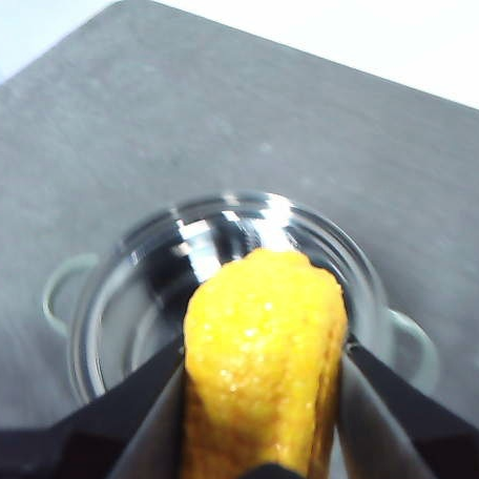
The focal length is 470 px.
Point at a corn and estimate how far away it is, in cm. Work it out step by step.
Location: (266, 326)
Endpoints: (187, 375), (336, 380)
Span in pixels = √((336 − 187)² + (380 − 375)²) = 149 px
Actual span ≈ 3.4 cm
Depth = focal length × actual span / span in pixels = 470 × 3.4 / 149 = 10.7 cm
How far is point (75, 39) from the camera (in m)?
0.797
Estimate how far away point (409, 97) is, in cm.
67.2
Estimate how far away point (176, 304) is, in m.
0.451
